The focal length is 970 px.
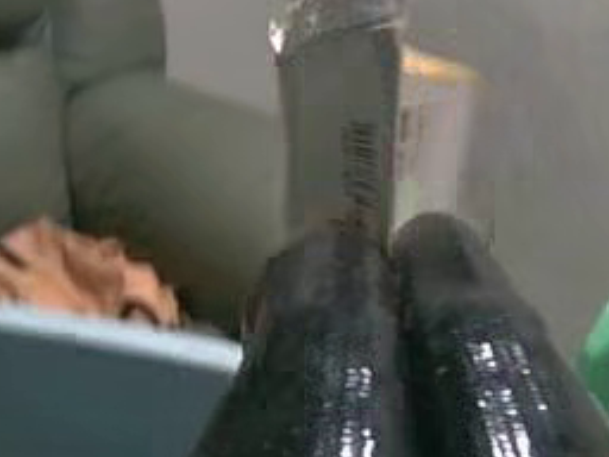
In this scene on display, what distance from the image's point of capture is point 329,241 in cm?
9.7

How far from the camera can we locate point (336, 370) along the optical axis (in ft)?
0.226

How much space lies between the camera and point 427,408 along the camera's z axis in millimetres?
69

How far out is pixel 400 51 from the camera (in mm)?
110
